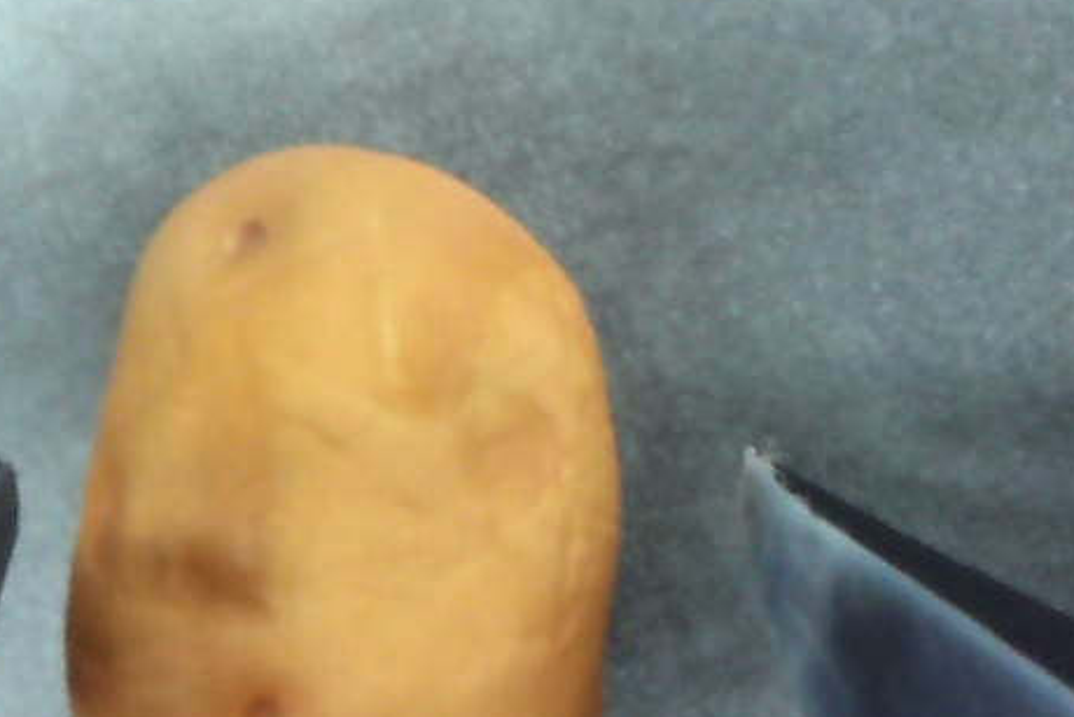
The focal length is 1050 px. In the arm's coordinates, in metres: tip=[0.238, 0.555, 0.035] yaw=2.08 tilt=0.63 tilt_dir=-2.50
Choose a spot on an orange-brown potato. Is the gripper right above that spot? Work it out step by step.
Orange-brown potato: pixel (358, 493)
Spot straight below the gripper: (395, 482)
Offset right in the picture ~ 0.000 m
Offset up in the picture ~ -0.004 m
Picture right, in the arm's axes = (cos(yaw), sin(yaw)) = (cos(2.08), sin(2.08)) = (-0.487, 0.873)
Picture up, in the arm's axes = (-sin(yaw), cos(yaw)) = (-0.873, -0.487)
Move = offset right * picture right + offset up * picture up = 0.000 * (-0.487, 0.873) + (-0.004) * (-0.873, -0.487) = (0.003, 0.002) m
Target = tip + move = (0.238, 0.555) + (0.003, 0.002) = (0.241, 0.557) m
Length of the move = sqrt(0.003**2 + 0.002**2) = 0.004 m
Lined up (within 0.02 m)? 0.004 < 0.02, so yes
